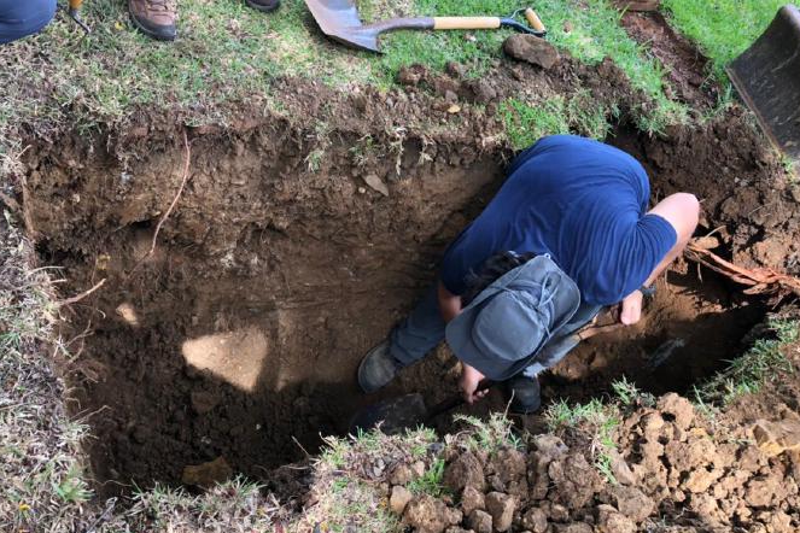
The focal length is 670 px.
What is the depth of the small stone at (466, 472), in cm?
226.8
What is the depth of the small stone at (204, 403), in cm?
333.4
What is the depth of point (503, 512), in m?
2.17
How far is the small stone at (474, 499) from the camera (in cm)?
218.9
